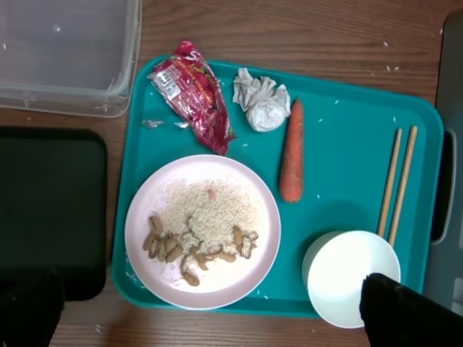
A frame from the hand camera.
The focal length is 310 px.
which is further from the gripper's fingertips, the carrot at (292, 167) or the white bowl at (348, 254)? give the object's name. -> white bowl
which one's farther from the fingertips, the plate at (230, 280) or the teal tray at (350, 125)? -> teal tray
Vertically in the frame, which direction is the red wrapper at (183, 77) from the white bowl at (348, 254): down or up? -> up
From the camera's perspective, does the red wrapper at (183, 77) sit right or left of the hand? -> left
